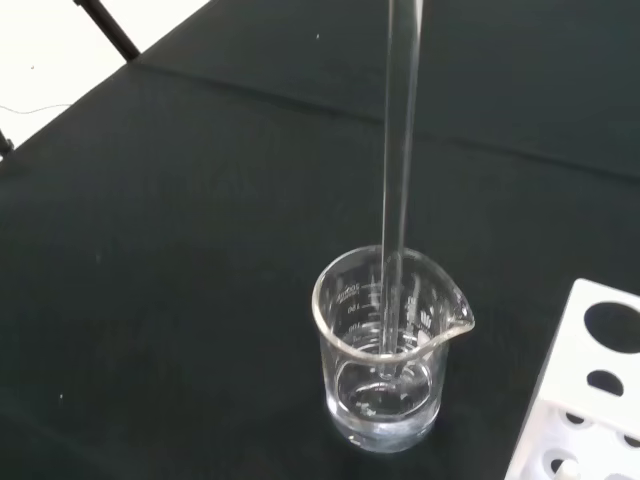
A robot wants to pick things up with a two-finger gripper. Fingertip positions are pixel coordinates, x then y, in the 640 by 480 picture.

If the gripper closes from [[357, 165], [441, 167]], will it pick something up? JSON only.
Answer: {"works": false, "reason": "off_balance"}

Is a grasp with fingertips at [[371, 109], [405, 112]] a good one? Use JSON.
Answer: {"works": true}

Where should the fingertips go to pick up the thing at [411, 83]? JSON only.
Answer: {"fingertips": [[374, 111], [406, 111]]}

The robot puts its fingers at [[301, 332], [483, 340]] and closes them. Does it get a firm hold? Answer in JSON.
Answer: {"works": true}

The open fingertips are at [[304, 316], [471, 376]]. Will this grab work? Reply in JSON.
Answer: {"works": true}

